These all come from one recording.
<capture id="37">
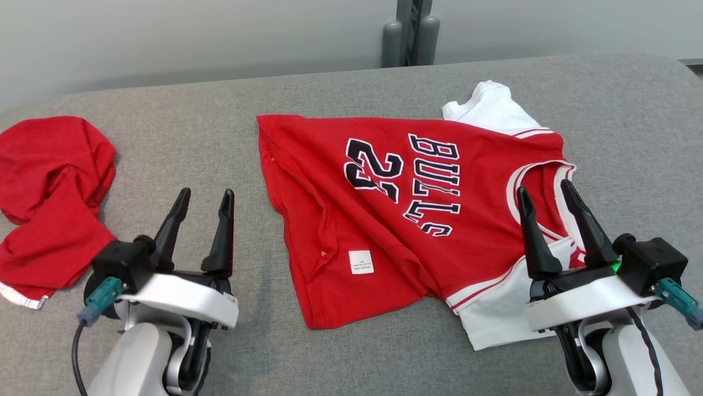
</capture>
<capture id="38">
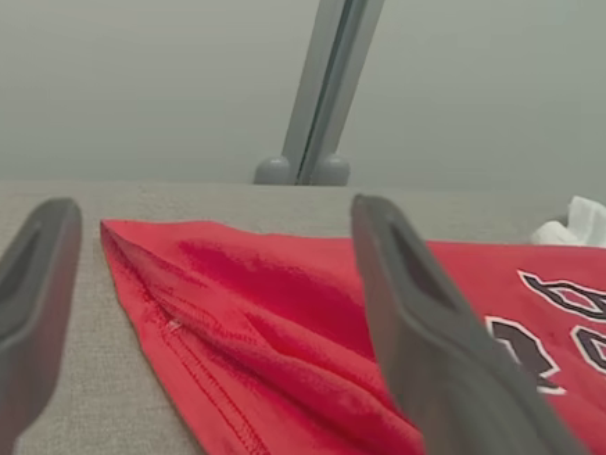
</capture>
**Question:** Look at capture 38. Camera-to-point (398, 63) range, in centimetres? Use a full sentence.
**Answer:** The camera depth at point (398, 63) is 74.6 cm.

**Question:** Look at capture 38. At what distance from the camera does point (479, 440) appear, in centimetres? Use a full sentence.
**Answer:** Measured from the camera, point (479, 440) is 7.1 cm away.

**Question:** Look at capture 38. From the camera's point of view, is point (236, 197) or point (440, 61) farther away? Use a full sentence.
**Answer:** Of point (440, 61) and point (236, 197), the camera is farther from point (440, 61).

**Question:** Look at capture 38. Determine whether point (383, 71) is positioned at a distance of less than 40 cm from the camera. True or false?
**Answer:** False

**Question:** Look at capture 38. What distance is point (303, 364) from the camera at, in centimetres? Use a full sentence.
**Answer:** Point (303, 364) appears at a camera distance of 26.5 cm.

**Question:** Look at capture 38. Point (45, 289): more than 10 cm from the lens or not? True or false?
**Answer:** False

